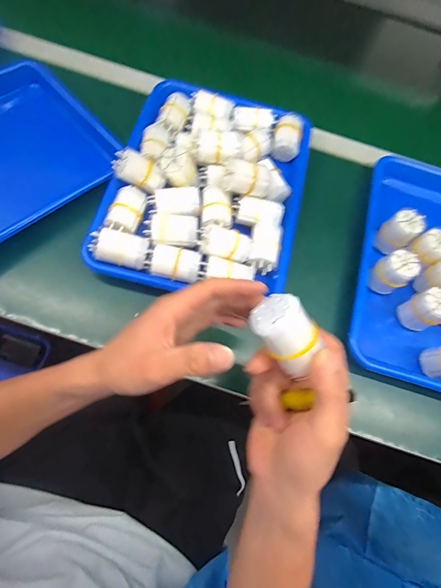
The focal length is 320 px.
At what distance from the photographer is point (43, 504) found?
0.397m

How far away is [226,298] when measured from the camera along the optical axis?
0.916 feet

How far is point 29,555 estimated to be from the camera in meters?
0.337

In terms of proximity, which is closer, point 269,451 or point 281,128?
point 269,451

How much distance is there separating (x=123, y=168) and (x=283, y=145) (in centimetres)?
22.5

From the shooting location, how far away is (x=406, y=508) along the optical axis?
509mm

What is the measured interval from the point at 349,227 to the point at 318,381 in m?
0.275

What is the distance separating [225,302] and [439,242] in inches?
11.54

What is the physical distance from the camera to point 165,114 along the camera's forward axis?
0.451 m

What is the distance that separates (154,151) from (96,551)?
0.491 meters

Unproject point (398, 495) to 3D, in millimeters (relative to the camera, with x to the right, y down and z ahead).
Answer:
(293, 331, 525)

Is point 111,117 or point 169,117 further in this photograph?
point 111,117

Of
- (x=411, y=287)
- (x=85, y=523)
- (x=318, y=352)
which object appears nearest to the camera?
(x=318, y=352)

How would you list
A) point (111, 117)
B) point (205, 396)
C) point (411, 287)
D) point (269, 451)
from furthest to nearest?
1. point (111, 117)
2. point (205, 396)
3. point (411, 287)
4. point (269, 451)

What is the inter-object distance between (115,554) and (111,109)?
66.4 cm

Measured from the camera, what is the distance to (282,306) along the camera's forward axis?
0.228 meters

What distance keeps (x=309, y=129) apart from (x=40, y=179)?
1.554 feet

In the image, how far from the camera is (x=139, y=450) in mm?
470

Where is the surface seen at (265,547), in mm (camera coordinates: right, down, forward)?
(37, 210, 265)

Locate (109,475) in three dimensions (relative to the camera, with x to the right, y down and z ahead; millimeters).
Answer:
(-155, 255, 447)

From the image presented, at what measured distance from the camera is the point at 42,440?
1.569 ft

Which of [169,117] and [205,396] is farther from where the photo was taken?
[205,396]

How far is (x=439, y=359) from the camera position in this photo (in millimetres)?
370
